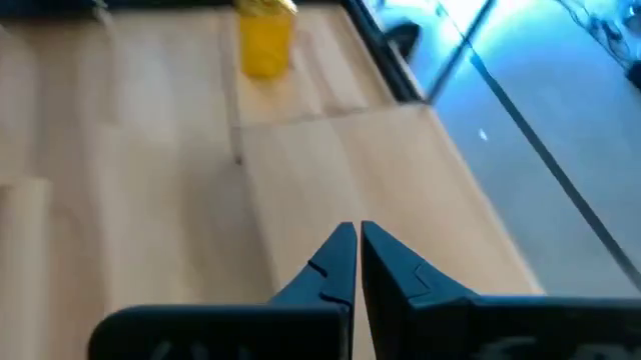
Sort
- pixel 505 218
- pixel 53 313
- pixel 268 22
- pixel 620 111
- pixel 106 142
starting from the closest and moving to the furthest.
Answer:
1. pixel 53 313
2. pixel 106 142
3. pixel 268 22
4. pixel 505 218
5. pixel 620 111

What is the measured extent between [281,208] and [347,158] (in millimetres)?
76

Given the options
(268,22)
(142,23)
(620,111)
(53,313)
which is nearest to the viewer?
(53,313)

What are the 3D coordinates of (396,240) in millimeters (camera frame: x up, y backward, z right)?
(-16, -88, 19)

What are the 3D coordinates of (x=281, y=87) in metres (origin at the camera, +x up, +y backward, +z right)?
(0.109, -0.380, -0.052)

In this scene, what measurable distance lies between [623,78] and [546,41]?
0.542 metres

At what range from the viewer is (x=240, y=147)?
10.90 inches

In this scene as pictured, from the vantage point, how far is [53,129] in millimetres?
301

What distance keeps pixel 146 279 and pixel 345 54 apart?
0.345 m

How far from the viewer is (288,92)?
14.88 inches

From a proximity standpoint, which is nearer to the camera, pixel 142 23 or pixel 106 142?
pixel 106 142

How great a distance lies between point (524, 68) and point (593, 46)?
30.16 inches

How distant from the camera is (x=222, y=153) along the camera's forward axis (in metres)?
0.322

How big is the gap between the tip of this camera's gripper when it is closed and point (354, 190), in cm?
16.7

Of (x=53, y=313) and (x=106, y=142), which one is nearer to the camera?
(x=53, y=313)

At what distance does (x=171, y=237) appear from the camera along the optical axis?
273 mm

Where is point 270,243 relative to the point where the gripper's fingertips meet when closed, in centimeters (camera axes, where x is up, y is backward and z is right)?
(-2.8, -13.2, -5.2)

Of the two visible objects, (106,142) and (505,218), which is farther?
(505,218)

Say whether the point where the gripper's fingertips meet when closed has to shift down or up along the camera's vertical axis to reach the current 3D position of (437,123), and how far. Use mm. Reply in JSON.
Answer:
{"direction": "up", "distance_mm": 77}

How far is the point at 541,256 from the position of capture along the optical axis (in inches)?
52.54

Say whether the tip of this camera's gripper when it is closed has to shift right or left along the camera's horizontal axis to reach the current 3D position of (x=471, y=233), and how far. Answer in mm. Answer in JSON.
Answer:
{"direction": "right", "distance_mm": 113}

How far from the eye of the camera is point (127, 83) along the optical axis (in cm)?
34.3

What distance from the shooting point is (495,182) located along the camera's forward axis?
149.2 cm

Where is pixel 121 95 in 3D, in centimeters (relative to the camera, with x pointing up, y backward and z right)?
(8.8, -33.4, -21.3)

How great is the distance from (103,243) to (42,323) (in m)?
0.063

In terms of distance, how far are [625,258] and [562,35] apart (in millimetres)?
1654

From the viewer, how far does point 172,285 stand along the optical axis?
10.03 inches
